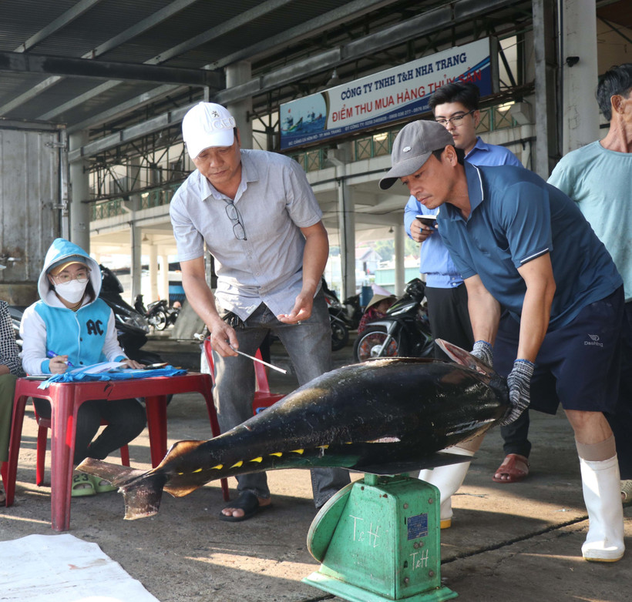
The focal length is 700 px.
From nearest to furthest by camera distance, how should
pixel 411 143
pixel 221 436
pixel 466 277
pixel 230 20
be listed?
1. pixel 221 436
2. pixel 411 143
3. pixel 466 277
4. pixel 230 20

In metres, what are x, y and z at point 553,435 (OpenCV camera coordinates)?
(1.61, 0.91, 4.76)

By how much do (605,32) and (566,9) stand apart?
8.27 m

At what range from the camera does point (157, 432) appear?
11.4 feet

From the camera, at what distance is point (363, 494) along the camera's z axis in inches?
79.0

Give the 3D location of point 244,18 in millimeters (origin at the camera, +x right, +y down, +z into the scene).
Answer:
(-958, -3795, 9438)

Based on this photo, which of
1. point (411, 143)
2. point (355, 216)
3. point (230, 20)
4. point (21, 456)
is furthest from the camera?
point (355, 216)

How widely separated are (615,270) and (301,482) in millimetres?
1932

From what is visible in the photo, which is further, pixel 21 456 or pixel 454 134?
pixel 21 456

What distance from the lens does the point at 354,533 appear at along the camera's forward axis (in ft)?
6.62

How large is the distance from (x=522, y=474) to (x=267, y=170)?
2.00m

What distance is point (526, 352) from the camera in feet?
7.25

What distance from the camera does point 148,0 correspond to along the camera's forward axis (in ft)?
29.6

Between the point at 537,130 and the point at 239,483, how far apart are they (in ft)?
17.4

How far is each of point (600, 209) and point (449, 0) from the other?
9901 mm

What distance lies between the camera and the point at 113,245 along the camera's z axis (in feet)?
122

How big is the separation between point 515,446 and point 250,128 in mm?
8945

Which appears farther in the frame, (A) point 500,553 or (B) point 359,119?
(B) point 359,119

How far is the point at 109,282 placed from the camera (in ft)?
23.6

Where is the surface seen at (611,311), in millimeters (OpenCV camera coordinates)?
(1007, 35, 2393)

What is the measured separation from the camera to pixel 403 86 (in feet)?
30.1

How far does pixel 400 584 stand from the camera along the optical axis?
74.0 inches

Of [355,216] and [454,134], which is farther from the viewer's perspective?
[355,216]
